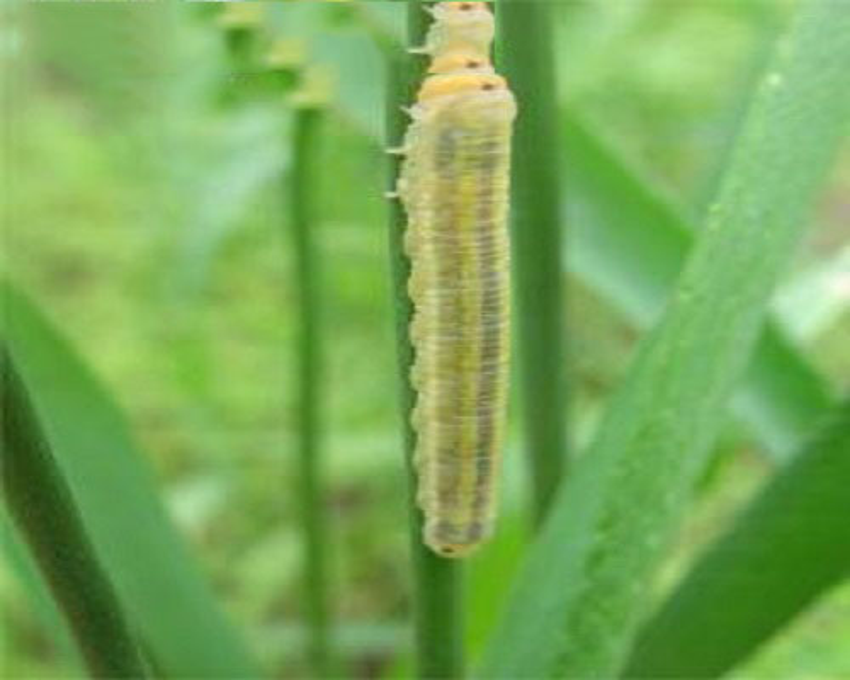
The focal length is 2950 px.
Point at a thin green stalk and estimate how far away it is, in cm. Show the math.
Location: (310, 386)
Opposite edges: (305, 106), (315, 672)
Size in pixels = √((315 − 305)² + (672 − 106)²) = 566 px
Actual size ≈ 3.1 cm
Distance = focal length × actual size / size in pixels = 2950 × 3.1 / 566 = 16.2 cm
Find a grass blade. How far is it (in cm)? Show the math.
Location: (650, 267)
Opposite edges: (565, 135), (806, 434)
Size in pixels = √((806 − 565)² + (434 − 135)²) = 384 px
Actual size ≈ 2.3 cm
Distance = focal length × actual size / size in pixels = 2950 × 2.3 / 384 = 17.7 cm
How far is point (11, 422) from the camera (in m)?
0.11
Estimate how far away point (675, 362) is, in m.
0.13
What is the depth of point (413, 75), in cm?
11.5
